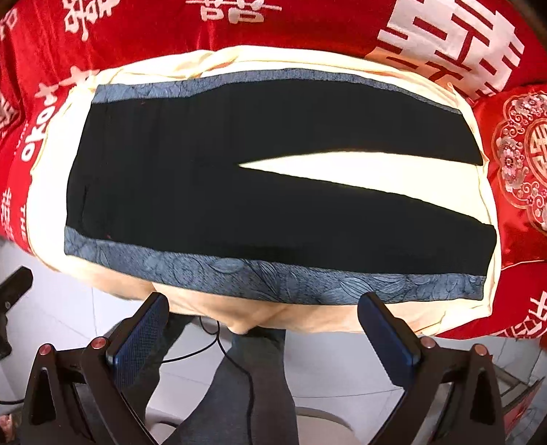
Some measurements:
depth at the spot at pixel x=120, y=179 - 31.3 centimeters
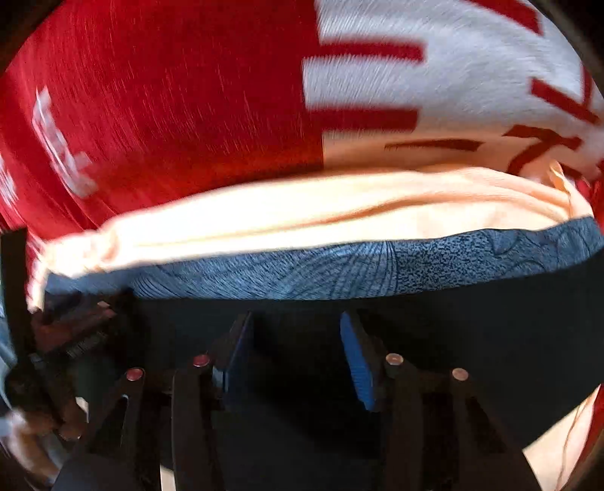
depth at the spot at pixel x=128, y=119 - 10.8 centimeters
